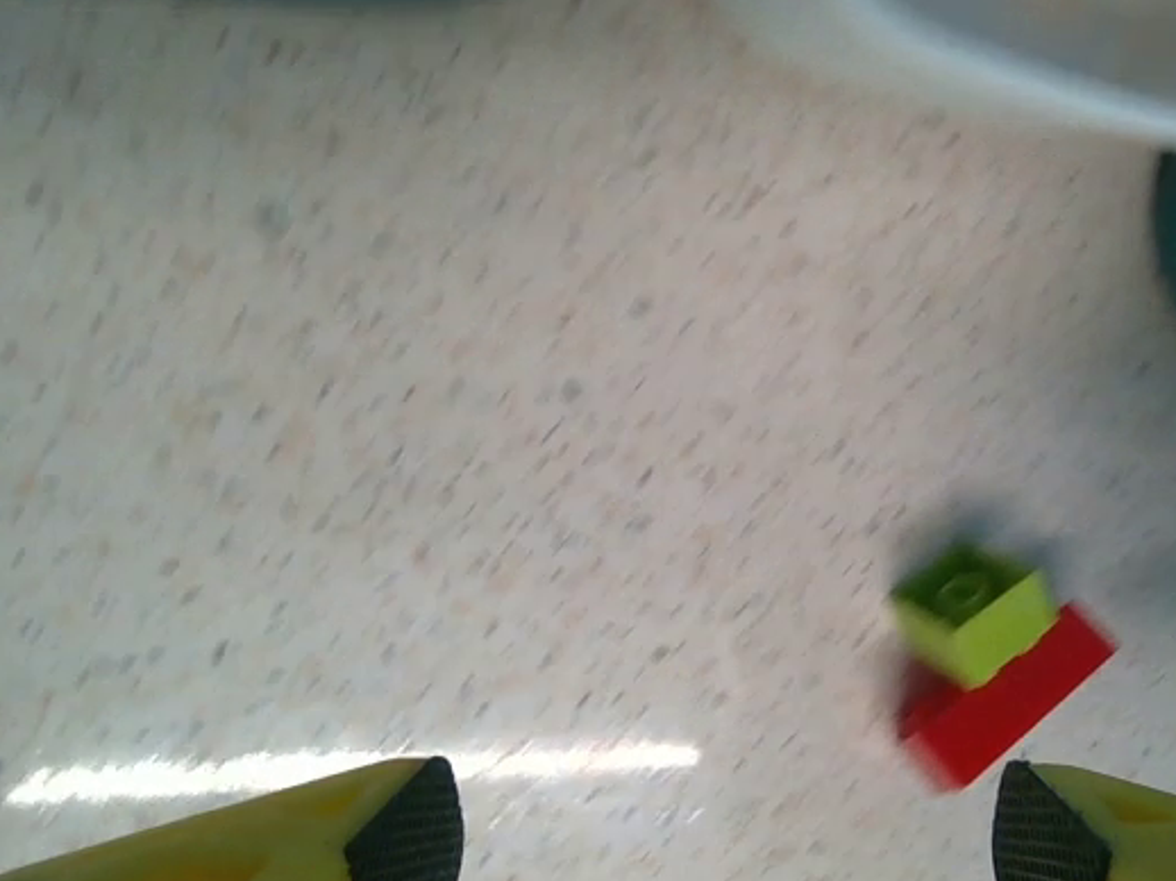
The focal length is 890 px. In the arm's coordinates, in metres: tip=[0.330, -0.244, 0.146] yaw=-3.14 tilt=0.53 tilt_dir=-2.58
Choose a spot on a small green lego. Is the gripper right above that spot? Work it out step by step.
Small green lego: pixel (975, 609)
Spot straight below the gripper: (483, 527)
Offset right in the image: about 0.128 m
Offset up in the image: about -0.031 m
Image right, in the arm's axes = (cos(yaw), sin(yaw)) = (cos(-3.14), sin(-3.14)) = (-1.000, -0.002)
Image up, in the arm's axes = (-sin(yaw), cos(yaw)) = (0.002, -1.000)
Move = offset right * image right + offset up * image up = 0.128 * (-1.000, -0.002) + (-0.031) * (0.002, -1.000) = (-0.128, 0.031) m
Goal = tip + move = (0.330, -0.244) + (-0.128, 0.031) = (0.202, -0.213) m
Length of the move = sqrt((-0.128)^2 + 0.031^2) = 0.132 m
Lined up (within 0.02 m)? 0.132 >= 0.02, so no
